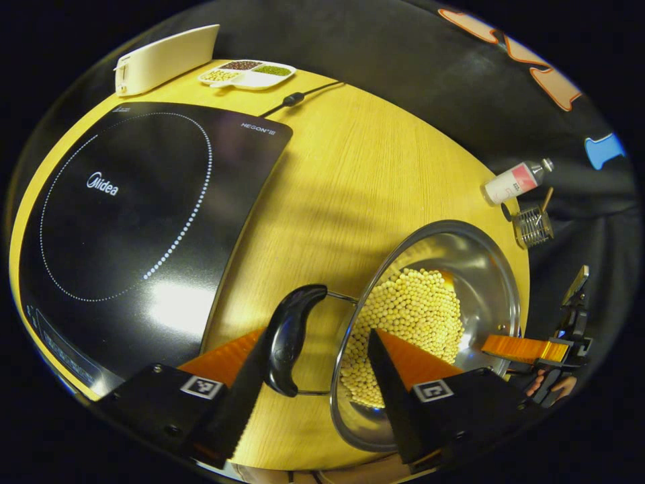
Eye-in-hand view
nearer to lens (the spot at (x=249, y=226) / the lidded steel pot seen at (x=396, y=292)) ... can't see any lidded steel pot
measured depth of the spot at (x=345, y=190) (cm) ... 22.7
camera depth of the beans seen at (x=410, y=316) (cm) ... 19.8
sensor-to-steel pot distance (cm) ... 21.7
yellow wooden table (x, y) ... (x=356, y=175)
